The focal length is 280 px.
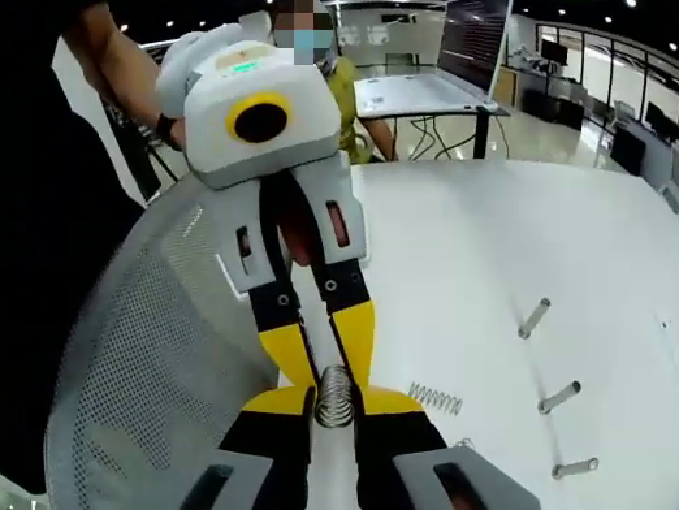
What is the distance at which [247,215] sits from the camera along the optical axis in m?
0.139

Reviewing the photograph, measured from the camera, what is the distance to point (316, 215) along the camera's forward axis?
0.458 feet

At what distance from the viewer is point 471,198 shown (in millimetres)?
438

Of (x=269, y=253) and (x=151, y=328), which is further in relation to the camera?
(x=151, y=328)

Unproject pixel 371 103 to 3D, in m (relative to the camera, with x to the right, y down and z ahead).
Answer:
(0.062, -0.287, 0.464)

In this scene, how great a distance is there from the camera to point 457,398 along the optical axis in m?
0.216

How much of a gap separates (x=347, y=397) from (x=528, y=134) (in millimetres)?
3918

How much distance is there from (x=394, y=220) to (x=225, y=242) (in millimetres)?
317

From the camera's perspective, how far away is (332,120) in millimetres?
116

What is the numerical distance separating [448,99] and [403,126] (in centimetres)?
248.6

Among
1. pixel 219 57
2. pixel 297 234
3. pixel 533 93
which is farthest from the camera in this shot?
pixel 533 93

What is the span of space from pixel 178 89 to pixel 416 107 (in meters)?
0.432

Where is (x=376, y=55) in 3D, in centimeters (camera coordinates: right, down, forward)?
(78.6, -405.6, 448.8)

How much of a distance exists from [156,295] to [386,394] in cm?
22.5

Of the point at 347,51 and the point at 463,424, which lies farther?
the point at 347,51

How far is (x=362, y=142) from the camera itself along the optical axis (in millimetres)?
1159

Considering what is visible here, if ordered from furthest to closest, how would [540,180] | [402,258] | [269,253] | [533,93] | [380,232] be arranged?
[533,93] > [540,180] > [380,232] > [402,258] > [269,253]

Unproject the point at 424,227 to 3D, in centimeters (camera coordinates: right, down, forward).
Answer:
(12.7, -4.2, 39.5)

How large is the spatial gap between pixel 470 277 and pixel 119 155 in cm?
236.1

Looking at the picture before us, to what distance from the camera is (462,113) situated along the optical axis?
41.0 centimetres

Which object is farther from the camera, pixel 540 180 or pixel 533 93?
pixel 533 93

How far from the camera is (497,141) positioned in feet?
8.148

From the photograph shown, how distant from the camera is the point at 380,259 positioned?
14.03 inches
